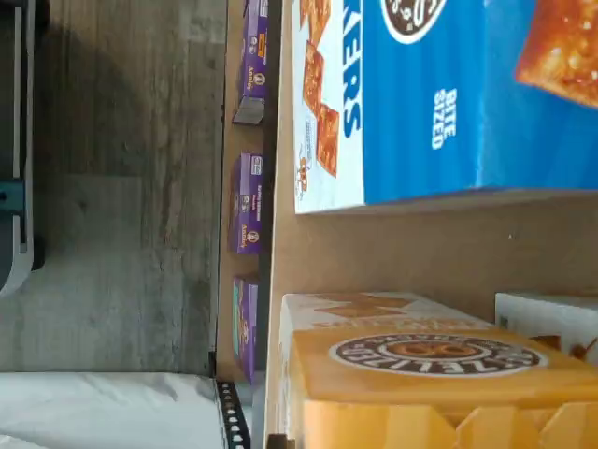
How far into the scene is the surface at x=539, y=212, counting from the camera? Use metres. 0.348
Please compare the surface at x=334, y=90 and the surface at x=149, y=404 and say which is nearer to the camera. surface at x=334, y=90
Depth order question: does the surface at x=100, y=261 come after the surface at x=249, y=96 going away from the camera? yep
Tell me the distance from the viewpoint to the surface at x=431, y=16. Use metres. 0.140
